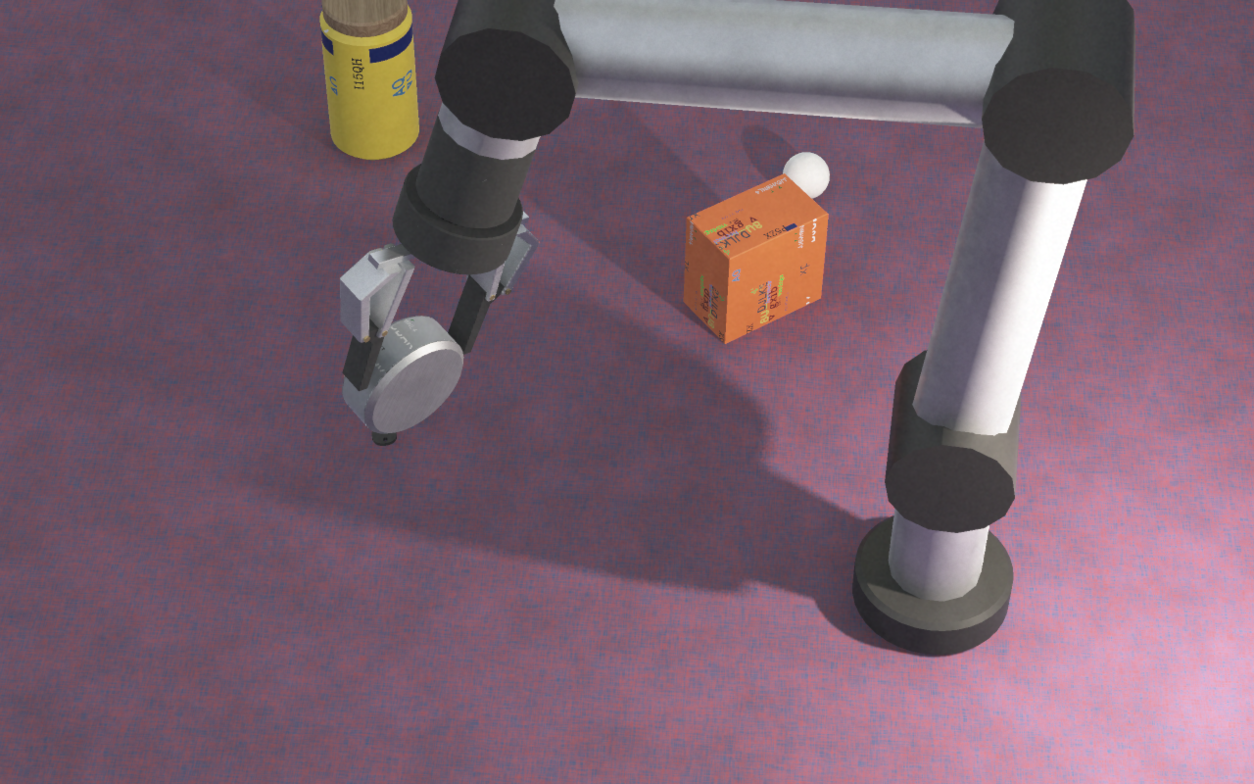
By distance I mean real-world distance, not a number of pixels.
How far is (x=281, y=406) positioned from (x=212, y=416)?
0.054 metres

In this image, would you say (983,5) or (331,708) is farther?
(983,5)

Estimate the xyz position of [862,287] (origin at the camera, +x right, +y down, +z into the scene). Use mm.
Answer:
(194, -86, 2051)

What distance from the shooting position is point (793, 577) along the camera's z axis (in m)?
1.836

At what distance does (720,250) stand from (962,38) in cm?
51.2

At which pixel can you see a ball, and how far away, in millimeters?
(808, 172), 2096 millimeters

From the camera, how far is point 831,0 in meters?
2.318

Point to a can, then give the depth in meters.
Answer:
(408, 376), 1.709 meters

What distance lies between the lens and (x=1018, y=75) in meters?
1.416

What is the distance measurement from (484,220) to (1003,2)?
0.360 meters

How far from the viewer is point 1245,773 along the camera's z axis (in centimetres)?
171.8

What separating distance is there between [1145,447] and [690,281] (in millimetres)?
382

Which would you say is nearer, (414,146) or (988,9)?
(414,146)

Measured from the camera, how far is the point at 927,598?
1.776 m

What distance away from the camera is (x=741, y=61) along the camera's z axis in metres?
1.484

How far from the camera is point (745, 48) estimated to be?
1.483m

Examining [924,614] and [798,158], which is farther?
[798,158]

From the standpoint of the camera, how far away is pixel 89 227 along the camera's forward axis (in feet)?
6.863

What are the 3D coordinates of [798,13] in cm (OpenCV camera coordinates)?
(10.2, -22.5, 148.6)
